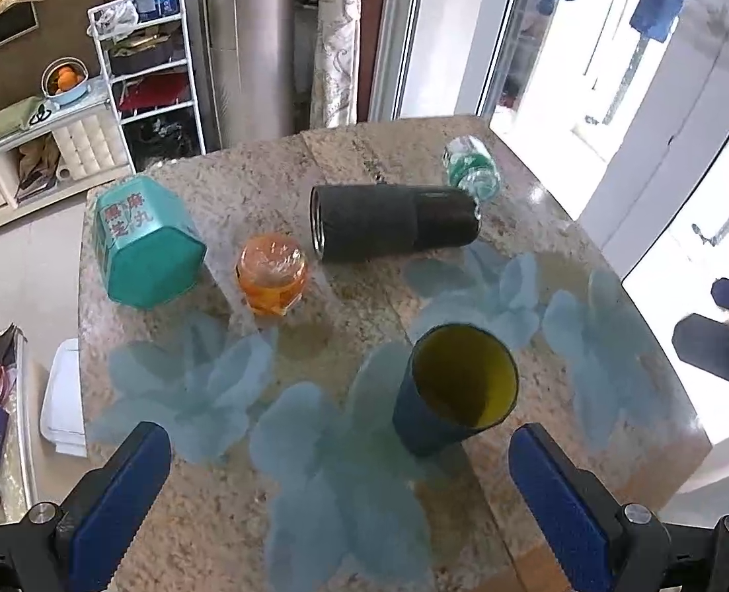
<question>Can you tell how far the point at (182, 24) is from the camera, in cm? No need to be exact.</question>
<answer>Around 104cm.</answer>
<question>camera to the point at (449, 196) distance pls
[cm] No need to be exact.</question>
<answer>It's 42cm away.</answer>
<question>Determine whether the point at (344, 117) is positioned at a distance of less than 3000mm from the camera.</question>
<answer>Yes.</answer>
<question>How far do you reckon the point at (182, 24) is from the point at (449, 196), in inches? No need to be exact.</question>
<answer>The distance is about 48in.</answer>
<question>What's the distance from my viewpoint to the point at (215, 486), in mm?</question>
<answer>293mm.</answer>
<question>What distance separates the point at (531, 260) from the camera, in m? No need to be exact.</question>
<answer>I'd say 0.48m.</answer>
